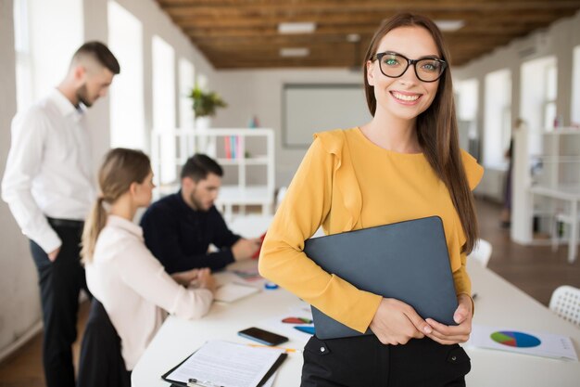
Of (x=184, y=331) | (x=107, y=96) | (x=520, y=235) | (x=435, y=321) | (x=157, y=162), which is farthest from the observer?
(x=520, y=235)

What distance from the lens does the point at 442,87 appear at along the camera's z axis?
3.70 feet

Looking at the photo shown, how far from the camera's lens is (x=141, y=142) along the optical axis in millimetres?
6305

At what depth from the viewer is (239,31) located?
855 centimetres

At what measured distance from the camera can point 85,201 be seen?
2568 millimetres

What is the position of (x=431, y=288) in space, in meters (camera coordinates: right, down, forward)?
(0.27, 0.18, 1.02)

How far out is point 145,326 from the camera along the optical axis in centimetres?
185

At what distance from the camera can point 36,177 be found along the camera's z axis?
7.97 ft

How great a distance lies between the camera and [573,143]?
290 inches

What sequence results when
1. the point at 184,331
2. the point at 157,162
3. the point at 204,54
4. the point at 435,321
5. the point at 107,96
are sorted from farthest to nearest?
1. the point at 204,54
2. the point at 157,162
3. the point at 107,96
4. the point at 184,331
5. the point at 435,321

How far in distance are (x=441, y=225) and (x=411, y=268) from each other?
0.33ft

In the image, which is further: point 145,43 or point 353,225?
point 145,43

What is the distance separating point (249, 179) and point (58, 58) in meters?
9.51

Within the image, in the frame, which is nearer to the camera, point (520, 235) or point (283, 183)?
point (520, 235)

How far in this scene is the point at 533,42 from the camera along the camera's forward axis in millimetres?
8797

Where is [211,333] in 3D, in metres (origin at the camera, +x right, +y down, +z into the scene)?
(-0.24, 0.44, 1.64)

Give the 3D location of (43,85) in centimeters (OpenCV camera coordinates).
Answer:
(-189, -82, 401)

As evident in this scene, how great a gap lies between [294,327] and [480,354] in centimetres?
56

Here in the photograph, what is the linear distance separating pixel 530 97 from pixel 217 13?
5.78 m

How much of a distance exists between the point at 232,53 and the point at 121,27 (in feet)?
16.6

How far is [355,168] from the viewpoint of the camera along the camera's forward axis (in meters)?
1.06

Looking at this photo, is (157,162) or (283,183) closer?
(157,162)

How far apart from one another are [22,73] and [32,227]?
2122 mm
